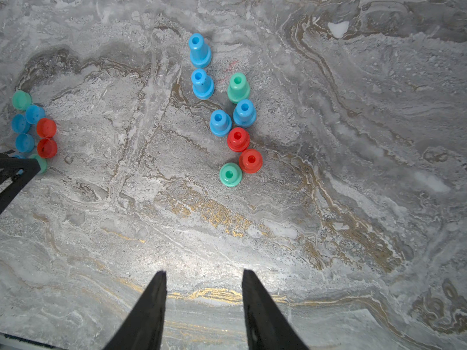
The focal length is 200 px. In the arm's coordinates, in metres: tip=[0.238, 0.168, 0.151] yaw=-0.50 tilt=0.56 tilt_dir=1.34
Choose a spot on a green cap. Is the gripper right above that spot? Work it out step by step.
Green cap: at (231, 173)
Spot straight below the gripper: (227, 225)
Offset right in the image ≈ 0.006 m
Offset up in the image ≈ 0.057 m
Image right, in the arm's axes = (cos(yaw), sin(yaw)) = (cos(-0.50), sin(-0.50)) = (0.878, -0.479)
Image up, in the arm's axes = (-sin(yaw), cos(yaw)) = (0.479, 0.878)
Move = offset right · image right + offset up · image up = 0.006 · (0.878, -0.479) + 0.057 · (0.479, 0.878) = (0.033, 0.047) m
Goal = tip + move = (0.238, 0.168) + (0.033, 0.047) = (0.271, 0.215) m
Length of the move = √(0.033² + 0.047²) = 0.057 m
Lined up (within 0.02 m)? 0.057 ≥ 0.02, so no
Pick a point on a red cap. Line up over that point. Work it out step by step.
Red cap: at (239, 136)
Spot straight below the gripper: (227, 225)
Offset right in the image ≈ 0.015 m
Offset up in the image ≈ 0.094 m
Image right, in the arm's axes = (cos(yaw), sin(yaw)) = (cos(-0.50), sin(-0.50)) = (0.878, -0.479)
Image up, in the arm's axes = (-sin(yaw), cos(yaw)) = (0.479, 0.878)
Move = offset right · image right + offset up · image up = 0.015 · (0.878, -0.479) + 0.094 · (0.479, 0.878) = (0.058, 0.075) m
Goal = tip + move = (0.238, 0.168) + (0.058, 0.075) = (0.296, 0.243) m
Length of the move = √(0.058² + 0.075²) = 0.095 m
Lined up already (within 0.02 m)? 0.095 ≥ 0.02, so no
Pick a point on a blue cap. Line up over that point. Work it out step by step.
Blue cap: at (200, 50)
Spot straight below the gripper: (227, 225)
Offset right in the image ≈ -0.027 m
Offset up in the image ≈ 0.183 m
Image right, in the arm's axes = (cos(yaw), sin(yaw)) = (cos(-0.50), sin(-0.50)) = (0.878, -0.479)
Image up, in the arm's axes = (-sin(yaw), cos(yaw)) = (0.479, 0.878)
Move = offset right · image right + offset up · image up = -0.027 · (0.878, -0.479) + 0.183 · (0.479, 0.878) = (0.064, 0.174) m
Goal = tip + move = (0.238, 0.168) + (0.064, 0.174) = (0.302, 0.342) m
Length of the move = √(0.064² + 0.174²) = 0.185 m
Lined up already (within 0.02 m)? 0.185 ≥ 0.02, so no
